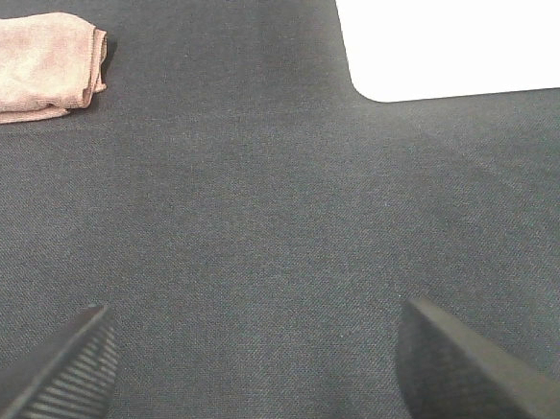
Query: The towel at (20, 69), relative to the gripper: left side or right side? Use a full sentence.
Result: In the photo, the towel at (20, 69) is found to the left of the gripper.
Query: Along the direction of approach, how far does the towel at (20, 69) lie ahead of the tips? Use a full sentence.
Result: The fingertips would draw level with the towel at (20, 69) after a forward move of 388 mm.
